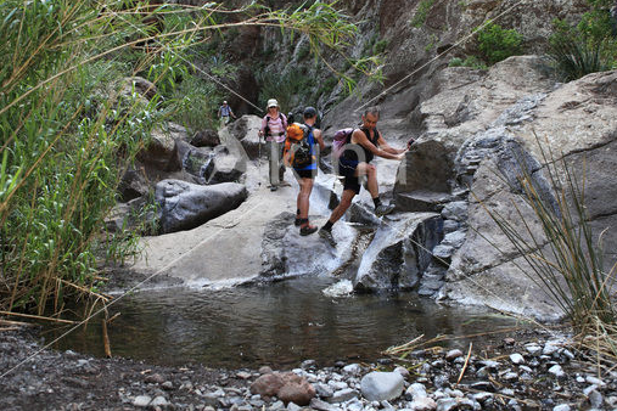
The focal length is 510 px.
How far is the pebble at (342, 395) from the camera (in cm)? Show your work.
Opposite edges: (330, 399), (357, 392)
True size ≈ 15.0 cm
Apparent size = √((357 - 330)² + (399 - 392)²) = 28 px
Distance = focal length × true size / apparent size = 510 × 15.0 / 28 = 273.2 cm
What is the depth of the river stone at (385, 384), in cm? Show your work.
Opposite edges: (360, 386), (404, 386)
True size ≈ 23.1 cm
Apparent size = 404 - 360 = 44 px
Distance = focal length × true size / apparent size = 510 × 23.1 / 44 = 267.8 cm
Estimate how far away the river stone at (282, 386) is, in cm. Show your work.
Opposite edges: (255, 378), (315, 396)
True size ≈ 32.4 cm
Apparent size = √((315 - 255)² + (396 - 378)²) = 63 px
Distance = focal length × true size / apparent size = 510 × 32.4 / 63 = 262.3 cm
